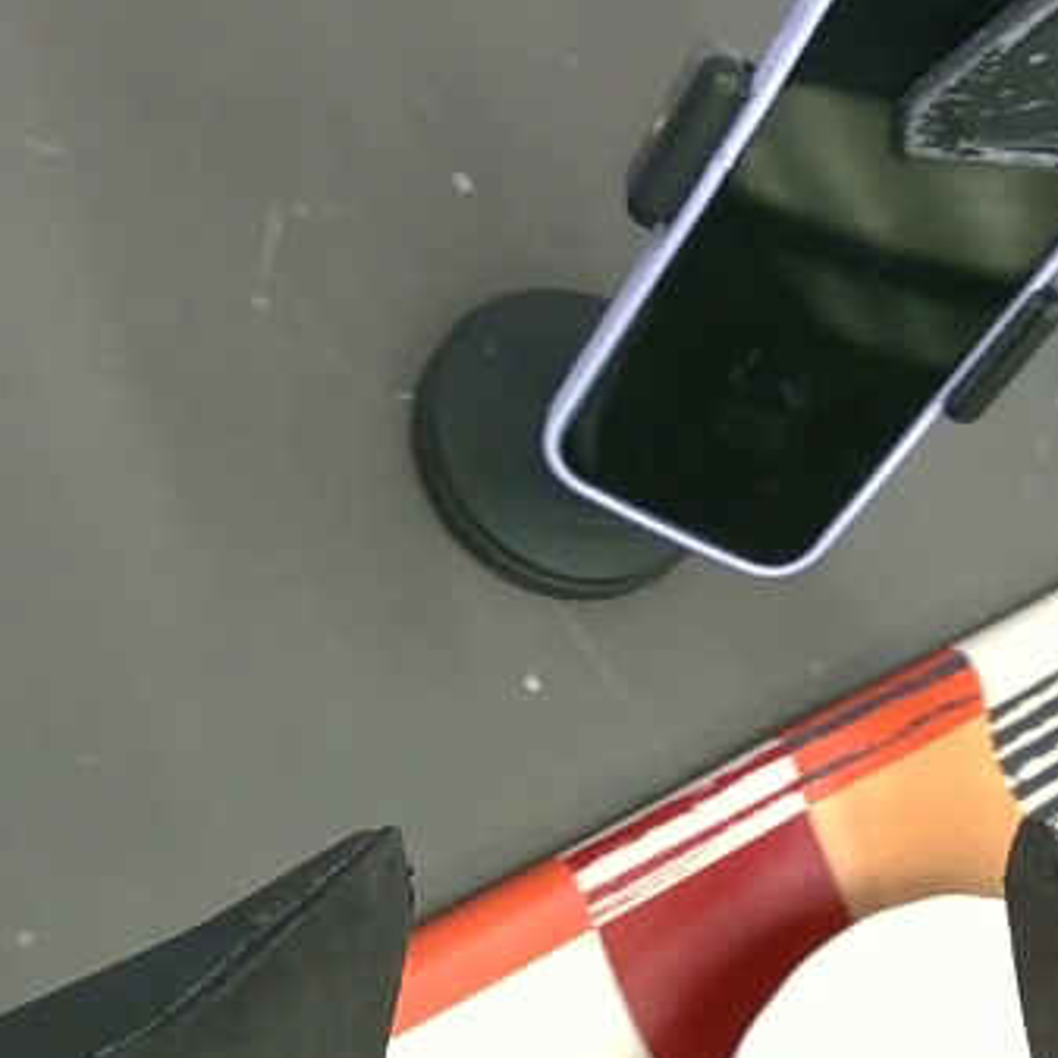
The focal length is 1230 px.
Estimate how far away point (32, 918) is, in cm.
33.9
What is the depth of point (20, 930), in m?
0.337
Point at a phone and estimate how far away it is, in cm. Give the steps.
Location: (792, 331)
Edge pixels: (716, 152), (1001, 329)
Apparent size = sqrt((1001 - 716)**2 + (329 - 152)**2) = 335 px
Actual size ~ 7.2 cm
Distance = focal length * actual size / apparent size = 1230 * 7.2 / 335 = 26.4 cm
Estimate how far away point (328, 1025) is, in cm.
11.8
